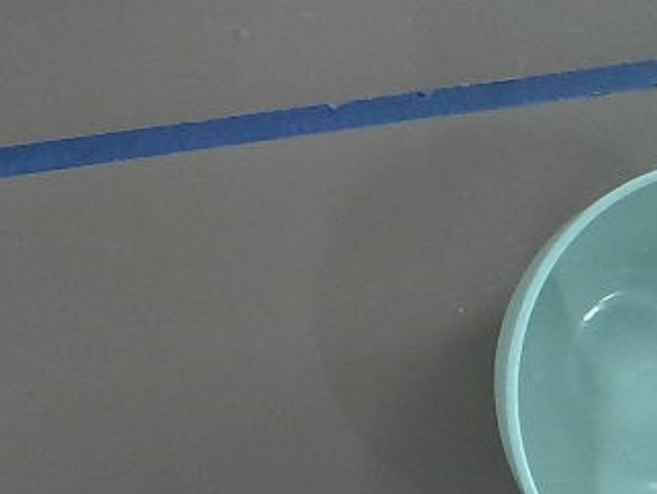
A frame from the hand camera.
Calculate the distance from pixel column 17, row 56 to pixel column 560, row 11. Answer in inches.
7.5 in.
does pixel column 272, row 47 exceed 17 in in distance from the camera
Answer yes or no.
No.
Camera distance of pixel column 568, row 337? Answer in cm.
32.6 cm.
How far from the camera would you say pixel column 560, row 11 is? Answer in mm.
338 mm.
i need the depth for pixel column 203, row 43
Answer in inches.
12.4 in.
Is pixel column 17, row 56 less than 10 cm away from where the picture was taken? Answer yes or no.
No.
